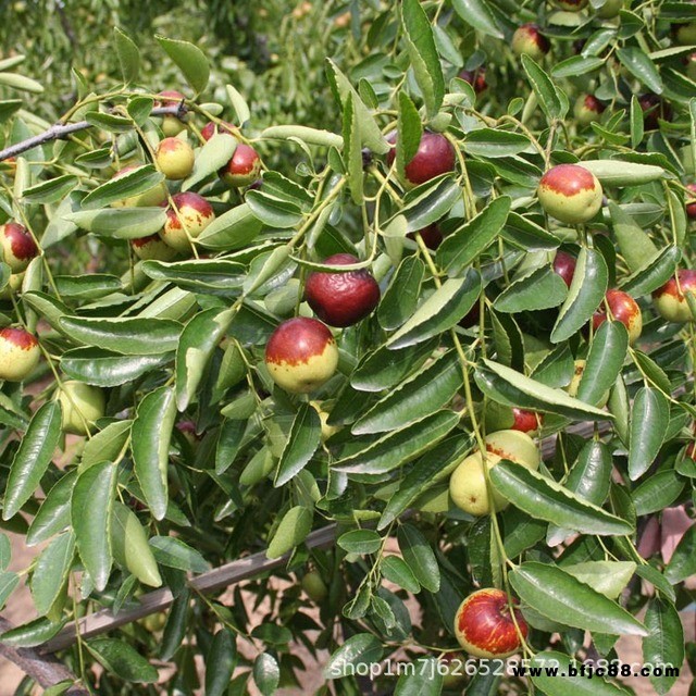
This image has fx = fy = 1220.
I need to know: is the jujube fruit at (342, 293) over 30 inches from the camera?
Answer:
No.
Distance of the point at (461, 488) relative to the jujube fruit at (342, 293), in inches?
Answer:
3.5 inches.
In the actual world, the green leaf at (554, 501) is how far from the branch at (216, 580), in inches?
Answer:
10.2 inches.
